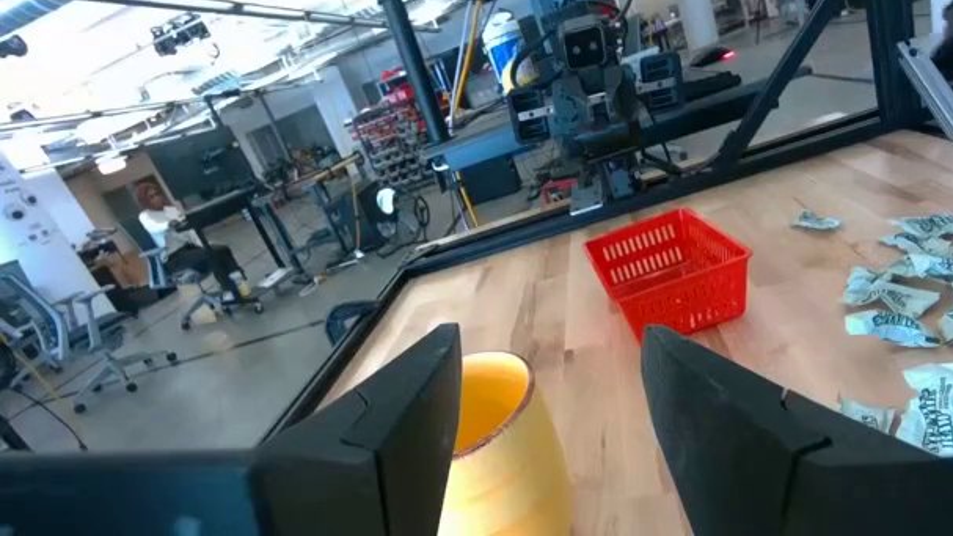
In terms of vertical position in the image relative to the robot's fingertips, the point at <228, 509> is further down.
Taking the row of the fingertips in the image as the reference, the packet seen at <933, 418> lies below it.
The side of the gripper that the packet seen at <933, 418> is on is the right.
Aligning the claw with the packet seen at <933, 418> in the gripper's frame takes 0.185 meters right and 0.092 meters down.
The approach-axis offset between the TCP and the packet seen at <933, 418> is 0.096 meters.
